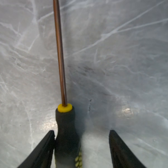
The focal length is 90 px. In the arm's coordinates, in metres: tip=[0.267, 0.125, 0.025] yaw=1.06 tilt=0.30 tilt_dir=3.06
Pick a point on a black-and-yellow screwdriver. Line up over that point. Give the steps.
Black-and-yellow screwdriver: pixel (66, 131)
Where the gripper would land: (80, 135)
Offset right in the image: about -0.011 m
Offset up in the image: about 0.011 m
Image right, in the arm's axes = (cos(yaw), sin(yaw)) = (cos(1.06), sin(1.06)) = (0.489, 0.872)
Image up, in the arm's axes = (-sin(yaw), cos(yaw)) = (-0.872, 0.489)
Move = offset right * image right + offset up * image up = -0.011 * (0.489, 0.872) + 0.011 * (-0.872, 0.489) = (-0.015, -0.004) m
Target = tip + move = (0.267, 0.125) + (-0.015, -0.004) = (0.252, 0.121) m
Distance to move = sqrt((-0.015)^2 + (-0.004)^2) = 0.016 m
Lined up before moving (within 0.02 m)? 0.016 < 0.02, so yes
